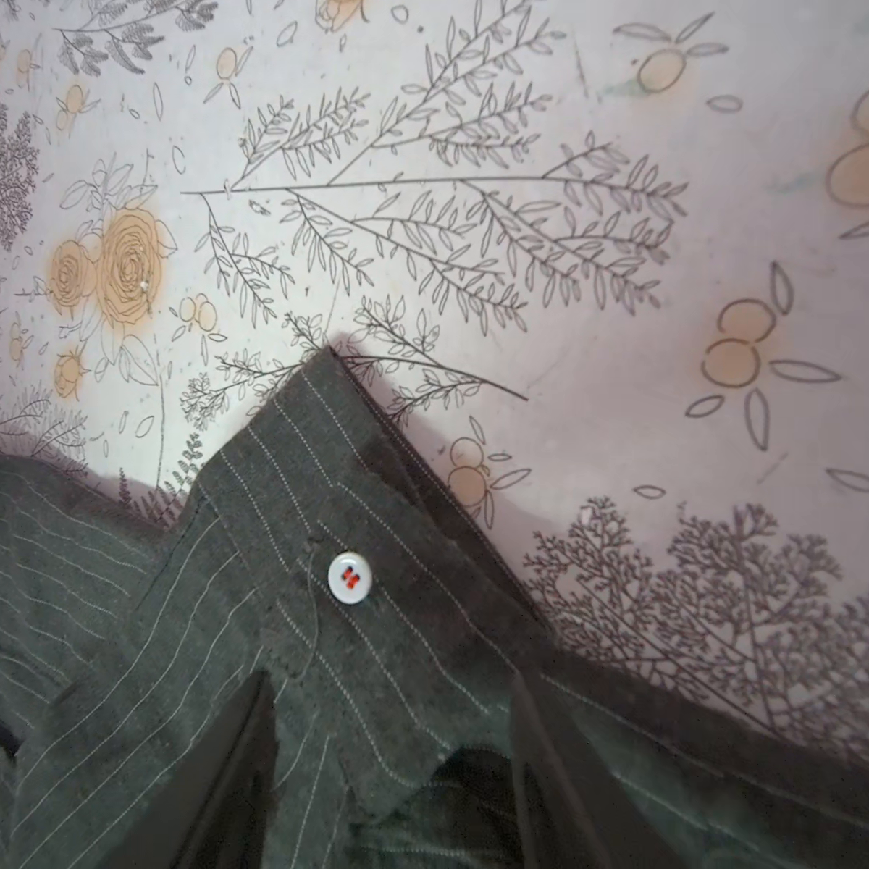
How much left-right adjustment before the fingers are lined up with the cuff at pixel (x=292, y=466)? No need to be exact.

left by 3 cm

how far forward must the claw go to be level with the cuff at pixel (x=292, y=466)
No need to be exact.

6 cm

